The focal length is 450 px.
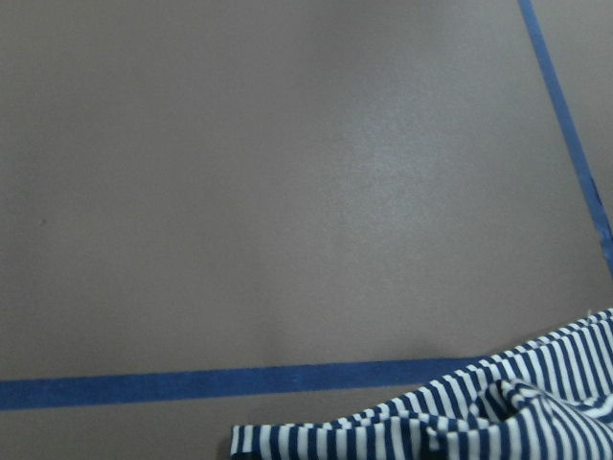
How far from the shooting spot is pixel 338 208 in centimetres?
20.9

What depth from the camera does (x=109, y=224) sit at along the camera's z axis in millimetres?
186

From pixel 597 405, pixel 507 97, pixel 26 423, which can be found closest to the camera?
pixel 26 423

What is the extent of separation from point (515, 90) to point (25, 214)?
0.259m

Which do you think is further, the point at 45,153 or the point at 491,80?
the point at 491,80

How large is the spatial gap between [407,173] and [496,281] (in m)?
0.067

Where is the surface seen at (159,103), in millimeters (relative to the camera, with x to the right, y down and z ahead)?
(-70, -61, 211)

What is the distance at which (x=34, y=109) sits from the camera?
19.9 cm

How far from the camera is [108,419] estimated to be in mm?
160

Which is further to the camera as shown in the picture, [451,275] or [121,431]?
[451,275]

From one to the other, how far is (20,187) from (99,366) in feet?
0.271

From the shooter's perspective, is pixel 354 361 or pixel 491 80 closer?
pixel 354 361

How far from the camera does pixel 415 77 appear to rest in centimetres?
24.7

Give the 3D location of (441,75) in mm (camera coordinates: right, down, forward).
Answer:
(76, -89, 251)

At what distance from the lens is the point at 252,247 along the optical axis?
0.637ft

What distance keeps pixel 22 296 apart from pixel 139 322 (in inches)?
1.76

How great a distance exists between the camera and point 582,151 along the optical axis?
25.0 centimetres

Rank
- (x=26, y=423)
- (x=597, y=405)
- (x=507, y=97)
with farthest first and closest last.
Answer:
1. (x=507, y=97)
2. (x=597, y=405)
3. (x=26, y=423)

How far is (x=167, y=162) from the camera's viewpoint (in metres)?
0.201

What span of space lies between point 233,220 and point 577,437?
15.5 centimetres

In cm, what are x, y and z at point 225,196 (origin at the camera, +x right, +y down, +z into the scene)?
(-3.7, -1.6, 20.0)

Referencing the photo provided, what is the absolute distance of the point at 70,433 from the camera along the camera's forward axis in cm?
15.7

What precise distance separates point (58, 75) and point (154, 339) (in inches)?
5.21
